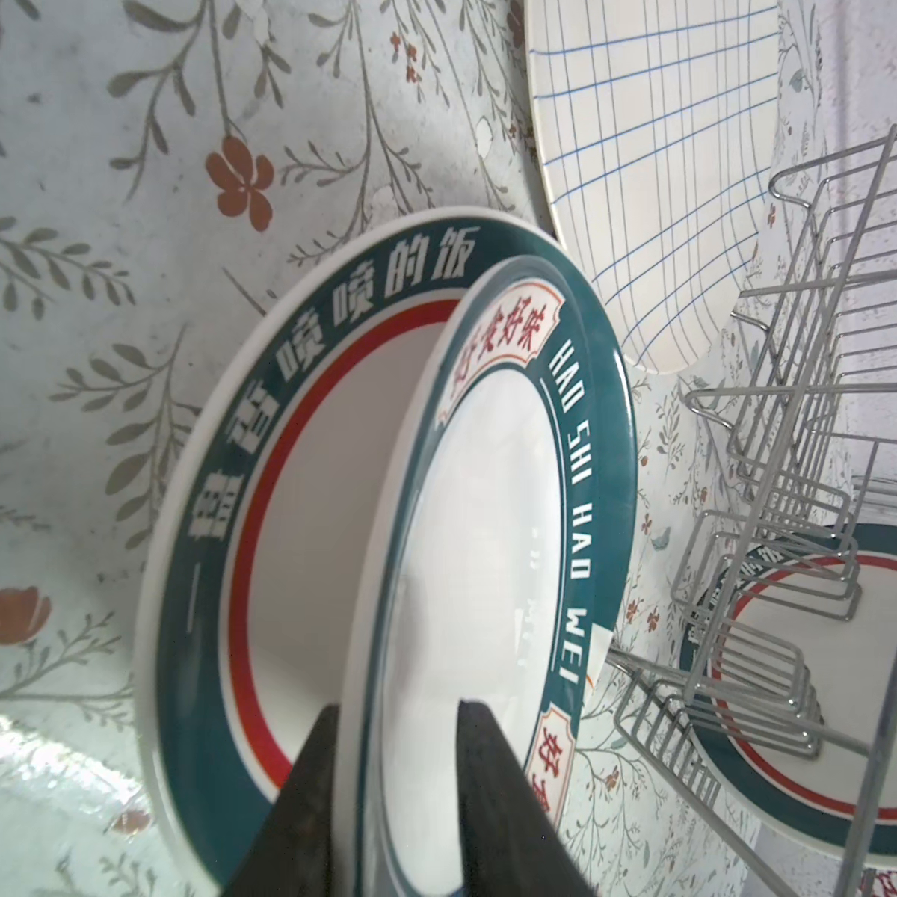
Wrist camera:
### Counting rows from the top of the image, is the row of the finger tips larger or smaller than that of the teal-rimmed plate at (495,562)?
larger

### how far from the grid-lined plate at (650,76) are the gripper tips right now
27.4 centimetres

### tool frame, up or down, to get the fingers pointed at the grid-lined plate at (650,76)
up

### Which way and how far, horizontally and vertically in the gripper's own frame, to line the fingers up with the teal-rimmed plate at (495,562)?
3.4 centimetres to the right, then 3.0 centimetres down

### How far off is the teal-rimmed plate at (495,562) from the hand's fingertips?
9.6 centimetres

